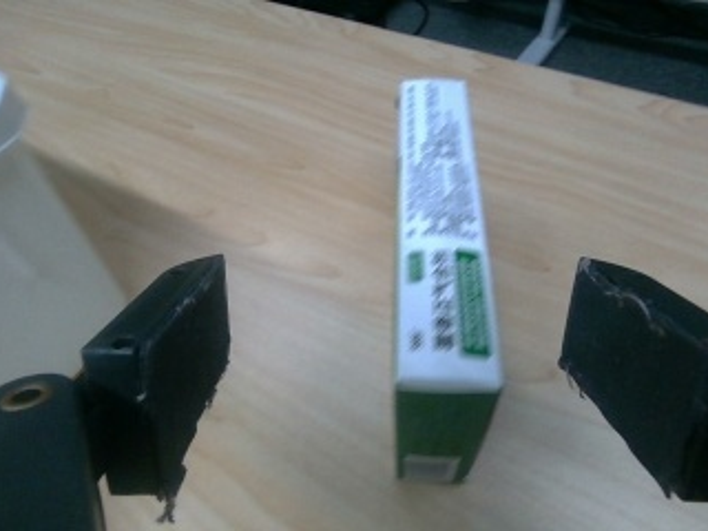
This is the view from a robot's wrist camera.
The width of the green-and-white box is 1.1 inches.
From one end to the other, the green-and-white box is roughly 6.3 inches.
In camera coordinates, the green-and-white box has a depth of 5.4 inches.
